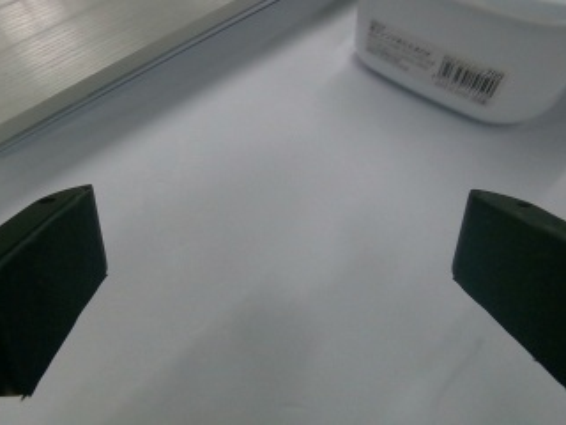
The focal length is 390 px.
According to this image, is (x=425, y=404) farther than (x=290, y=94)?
No

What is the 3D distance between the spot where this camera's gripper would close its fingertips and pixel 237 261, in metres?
0.052

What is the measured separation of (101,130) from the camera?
7.89 inches

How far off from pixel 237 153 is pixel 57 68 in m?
0.119

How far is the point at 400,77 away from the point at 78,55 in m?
0.181

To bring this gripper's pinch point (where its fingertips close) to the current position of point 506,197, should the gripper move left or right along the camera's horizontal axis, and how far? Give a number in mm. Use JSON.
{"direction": "right", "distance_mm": 50}

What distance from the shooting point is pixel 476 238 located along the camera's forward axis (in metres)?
0.094

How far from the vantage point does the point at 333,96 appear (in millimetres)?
211

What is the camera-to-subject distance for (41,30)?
229mm

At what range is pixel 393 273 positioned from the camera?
153 millimetres

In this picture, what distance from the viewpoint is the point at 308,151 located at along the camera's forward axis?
189 millimetres

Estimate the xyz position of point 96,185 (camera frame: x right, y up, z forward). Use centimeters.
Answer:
(-9.1, 1.3, 18.0)

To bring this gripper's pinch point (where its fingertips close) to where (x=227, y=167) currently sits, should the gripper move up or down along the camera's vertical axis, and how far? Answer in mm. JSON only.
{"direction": "up", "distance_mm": 24}

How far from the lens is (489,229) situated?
0.090 metres

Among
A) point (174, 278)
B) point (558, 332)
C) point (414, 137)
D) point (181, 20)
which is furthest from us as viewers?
point (181, 20)

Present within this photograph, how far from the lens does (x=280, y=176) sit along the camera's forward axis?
181 mm

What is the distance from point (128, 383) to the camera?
130 mm

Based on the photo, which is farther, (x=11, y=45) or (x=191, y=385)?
(x=11, y=45)

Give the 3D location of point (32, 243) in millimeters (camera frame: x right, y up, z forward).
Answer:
(-46, -6, 67)

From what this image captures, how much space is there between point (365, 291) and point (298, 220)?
4.1cm

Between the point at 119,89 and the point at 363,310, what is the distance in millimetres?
181

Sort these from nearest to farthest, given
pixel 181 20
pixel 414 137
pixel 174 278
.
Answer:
pixel 174 278, pixel 414 137, pixel 181 20

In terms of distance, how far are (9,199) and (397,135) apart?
19.2 cm

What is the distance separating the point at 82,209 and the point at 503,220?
0.303ft

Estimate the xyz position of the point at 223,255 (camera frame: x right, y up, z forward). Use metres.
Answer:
(-0.025, -0.018, 0.158)

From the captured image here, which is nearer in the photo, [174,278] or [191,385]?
[191,385]

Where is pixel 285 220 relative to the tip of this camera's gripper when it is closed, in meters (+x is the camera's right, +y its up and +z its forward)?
(0.000, -0.001, 0.056)
